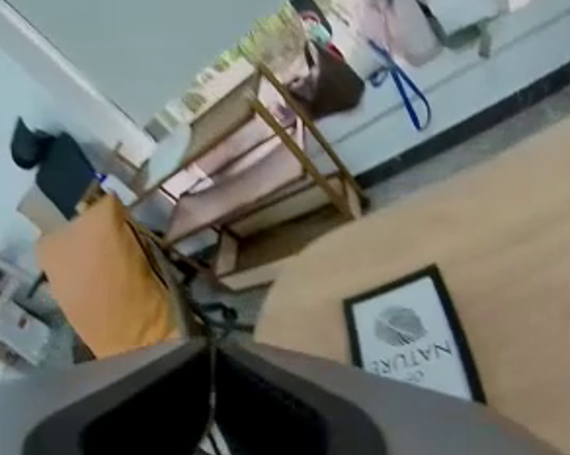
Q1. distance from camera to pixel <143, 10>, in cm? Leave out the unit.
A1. 85.0

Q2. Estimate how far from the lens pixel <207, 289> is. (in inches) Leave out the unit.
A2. 53.9

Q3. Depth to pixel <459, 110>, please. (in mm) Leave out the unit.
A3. 958

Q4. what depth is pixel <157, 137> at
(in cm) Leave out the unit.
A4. 129.9

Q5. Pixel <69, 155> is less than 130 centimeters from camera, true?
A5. Yes.

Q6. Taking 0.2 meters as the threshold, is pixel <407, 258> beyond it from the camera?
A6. Yes.

